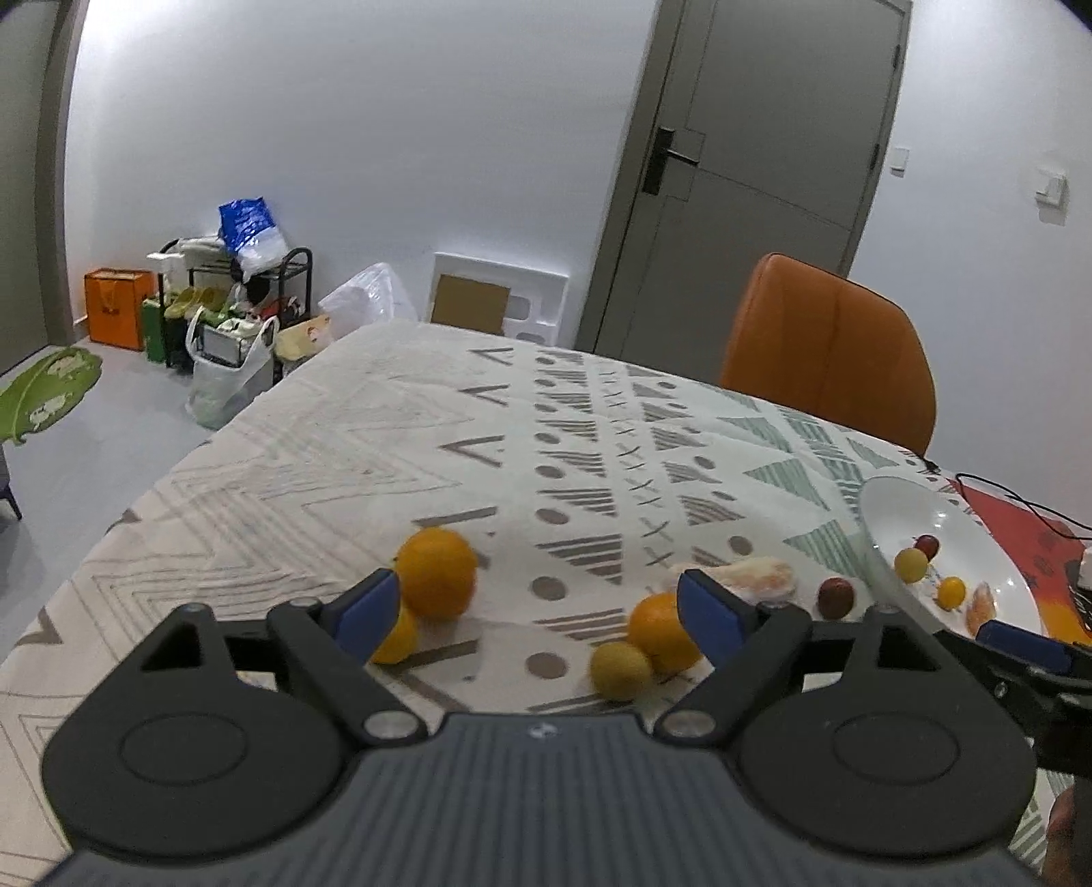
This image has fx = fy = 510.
the depth move for the large orange located at (437, 561) to reach the white plate located at (900, 510), relative to the camera, is farther
Left/right direction to push the large orange located at (437, 561) to the white plate located at (900, 510): right.
